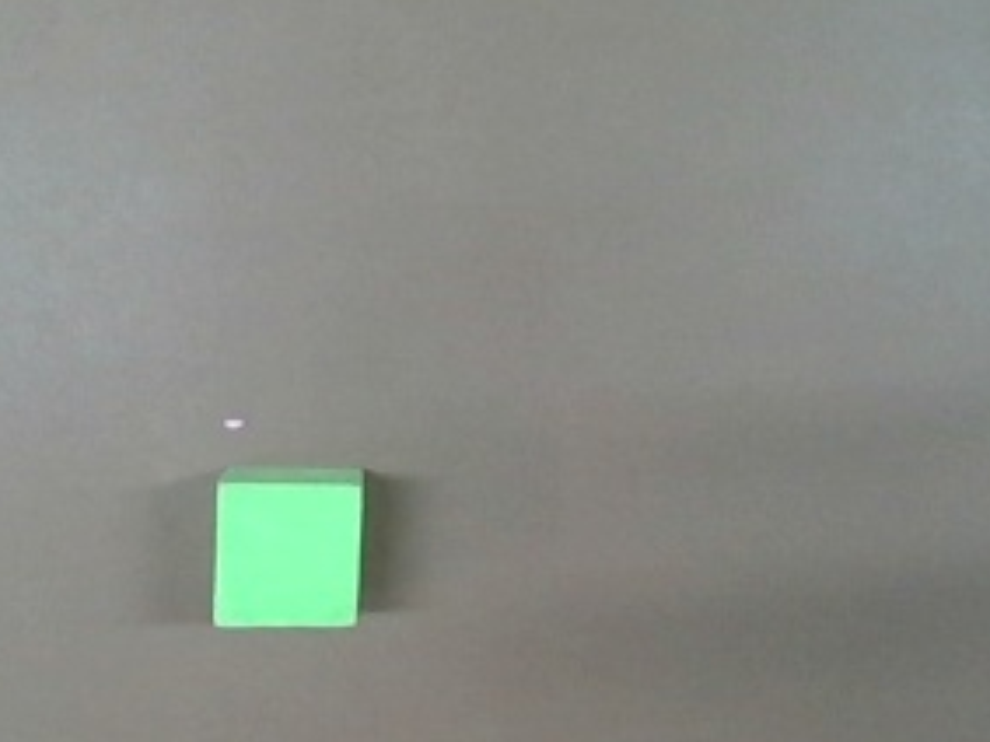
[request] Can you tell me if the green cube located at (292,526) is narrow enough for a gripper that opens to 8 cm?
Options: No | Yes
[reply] Yes
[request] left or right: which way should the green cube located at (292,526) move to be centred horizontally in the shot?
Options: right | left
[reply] right
